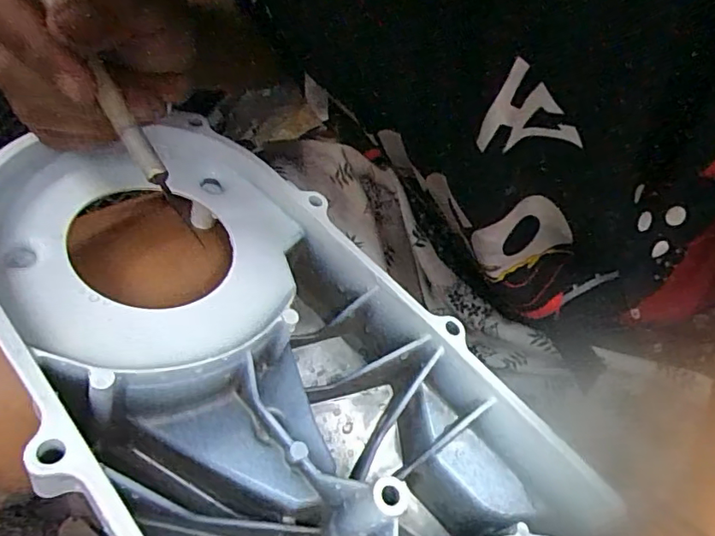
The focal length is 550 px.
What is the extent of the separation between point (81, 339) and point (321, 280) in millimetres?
122

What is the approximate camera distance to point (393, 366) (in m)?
0.283

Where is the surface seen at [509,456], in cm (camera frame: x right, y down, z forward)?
(7.4, 9.1, 26.8)

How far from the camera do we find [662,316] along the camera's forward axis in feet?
1.100

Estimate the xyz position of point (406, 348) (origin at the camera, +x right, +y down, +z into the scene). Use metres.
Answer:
(0.025, 0.040, 0.276)

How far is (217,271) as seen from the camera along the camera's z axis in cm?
28.4

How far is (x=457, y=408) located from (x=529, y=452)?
3.9 cm

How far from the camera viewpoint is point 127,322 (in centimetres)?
22.3

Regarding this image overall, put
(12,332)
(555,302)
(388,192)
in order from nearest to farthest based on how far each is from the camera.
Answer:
(12,332)
(555,302)
(388,192)

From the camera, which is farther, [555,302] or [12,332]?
[555,302]

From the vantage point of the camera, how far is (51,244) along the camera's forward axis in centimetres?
23.2

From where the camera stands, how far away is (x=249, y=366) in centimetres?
23.8

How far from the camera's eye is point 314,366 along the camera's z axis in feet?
0.989

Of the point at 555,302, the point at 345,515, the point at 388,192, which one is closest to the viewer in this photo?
the point at 345,515

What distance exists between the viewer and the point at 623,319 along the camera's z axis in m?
0.342

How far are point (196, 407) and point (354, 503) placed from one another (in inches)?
3.12

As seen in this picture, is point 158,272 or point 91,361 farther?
point 158,272

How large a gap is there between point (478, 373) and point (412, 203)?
0.528 feet

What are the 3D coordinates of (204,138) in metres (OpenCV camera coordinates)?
(-0.080, -0.068, 0.286)

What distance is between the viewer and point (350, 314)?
29.1 cm

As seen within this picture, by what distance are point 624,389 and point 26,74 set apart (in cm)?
36.0

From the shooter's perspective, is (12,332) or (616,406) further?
(616,406)

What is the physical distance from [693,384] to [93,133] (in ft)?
1.188
